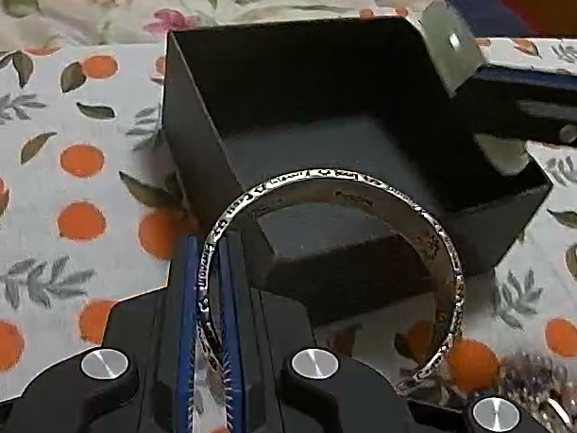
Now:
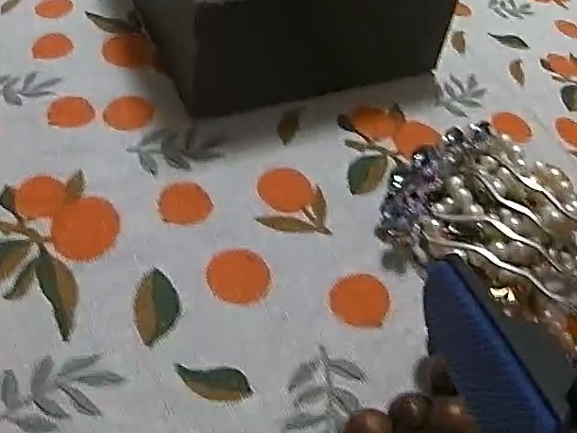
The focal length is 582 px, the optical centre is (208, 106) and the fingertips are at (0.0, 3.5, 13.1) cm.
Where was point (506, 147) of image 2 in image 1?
[558, 376]
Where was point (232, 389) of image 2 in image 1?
out of view
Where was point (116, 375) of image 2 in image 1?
out of view
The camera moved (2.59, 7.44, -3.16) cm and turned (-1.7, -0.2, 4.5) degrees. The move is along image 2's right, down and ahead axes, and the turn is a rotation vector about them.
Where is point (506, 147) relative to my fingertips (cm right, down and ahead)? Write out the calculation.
In image 1: (558, 376)
Lens distortion: too large to triangulate
Depth ≈ 20.9 cm
Right of the camera ≈ 11.8 cm
Down from the camera ≈ 1.6 cm
From the fingertips = (right, down, depth) − fingertips = (11.8, 1.6, 20.9) − (0.0, 3.5, 13.1) = (11.8, -1.9, 7.8) cm
Would the fingertips close on that exact spot? no
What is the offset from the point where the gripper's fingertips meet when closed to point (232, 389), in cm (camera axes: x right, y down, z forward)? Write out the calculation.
In image 1: out of view, so can't triangulate
Depth ≈ 15.2 cm
Right of the camera ≈ 0.7 cm
Down from the camera ≈ 8.0 cm
From the fingertips = (right, down, depth) − fingertips = (0.7, 8.0, 15.2) − (0.0, 3.5, 13.1) = (0.7, 4.5, 2.1) cm
Would the fingertips close on that exact spot? no
